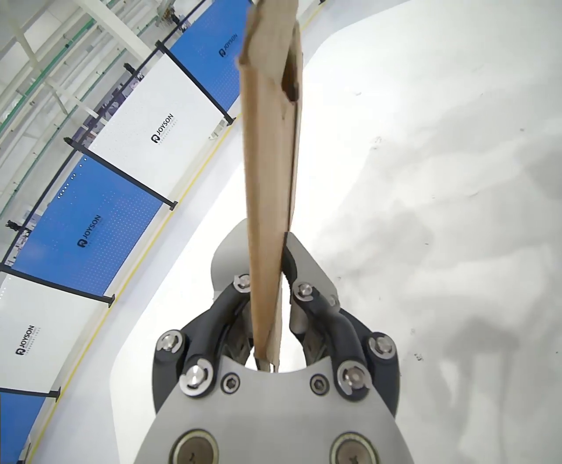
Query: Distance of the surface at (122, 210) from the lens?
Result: Roughly 2.34 metres.
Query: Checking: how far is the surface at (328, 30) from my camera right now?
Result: Roughly 2.43 metres.
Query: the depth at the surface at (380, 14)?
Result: Roughly 0.43 metres.
